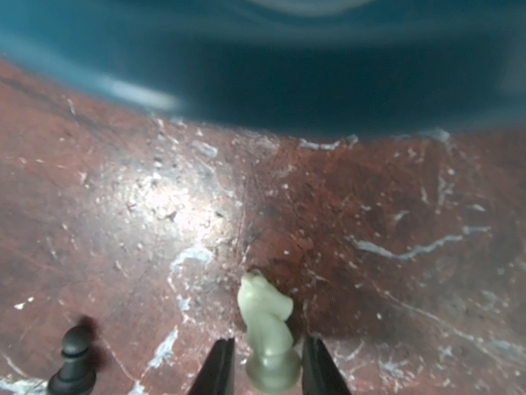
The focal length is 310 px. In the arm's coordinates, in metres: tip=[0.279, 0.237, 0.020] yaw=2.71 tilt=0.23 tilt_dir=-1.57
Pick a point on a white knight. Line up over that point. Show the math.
White knight: at (270, 336)
Where the gripper would land: (268, 347)
Gap right in the picture ~ 0.001 m
Gap up in the picture ~ 0.004 m
Picture right, in the arm's axes = (cos(yaw), sin(yaw)) = (cos(2.71), sin(2.71)) = (-0.908, 0.418)
Picture up, in the arm's axes = (-sin(yaw), cos(yaw)) = (-0.418, -0.908)
Move = gap right * picture right + gap up * picture up = 0.001 * (-0.908, 0.418) + 0.004 * (-0.418, -0.908) = (-0.003, -0.003) m
New position = tip + move = (0.279, 0.237) + (-0.003, -0.003) = (0.276, 0.234) m
Length of the move = sqrt((-0.003)**2 + (-0.003)**2) = 0.004 m
Already lined up (within 0.02 m)? 0.004 < 0.02, so yes
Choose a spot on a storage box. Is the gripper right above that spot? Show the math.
Storage box: at (263, 68)
Where the gripper would land: (268, 347)
Gap right in the picture ~ -0.002 m
Gap up in the picture ~ 0.079 m
Picture right, in the arm's axes = (cos(yaw), sin(yaw)) = (cos(2.71), sin(2.71)) = (-0.908, 0.418)
Picture up, in the arm's axes = (-sin(yaw), cos(yaw)) = (-0.418, -0.908)
Move = gap right * picture right + gap up * picture up = -0.002 * (-0.908, 0.418) + 0.079 * (-0.418, -0.908) = (-0.031, -0.073) m
New position = tip + move = (0.279, 0.237) + (-0.031, -0.073) = (0.248, 0.164) m
Length of the move = sqrt((-0.031)**2 + (-0.073)**2) = 0.079 m
Lined up (within 0.02 m)? 0.079 >= 0.02, so no
